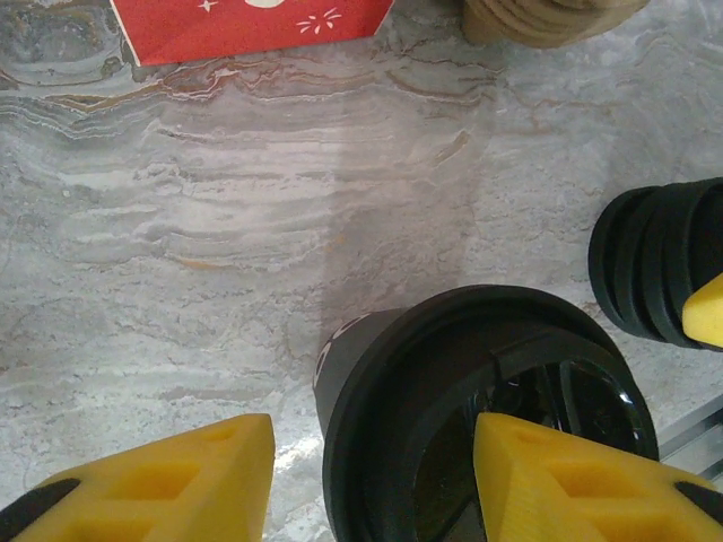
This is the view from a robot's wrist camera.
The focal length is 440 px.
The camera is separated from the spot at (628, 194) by twenty-five centimetres.
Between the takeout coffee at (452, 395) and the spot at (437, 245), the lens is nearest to the takeout coffee at (452, 395).
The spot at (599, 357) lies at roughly eleven centimetres from the camera.
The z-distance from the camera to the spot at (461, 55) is twenty-three centimetres.
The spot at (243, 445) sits eight centimetres from the camera.
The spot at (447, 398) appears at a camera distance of nine centimetres.
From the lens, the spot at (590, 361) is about ten centimetres away.
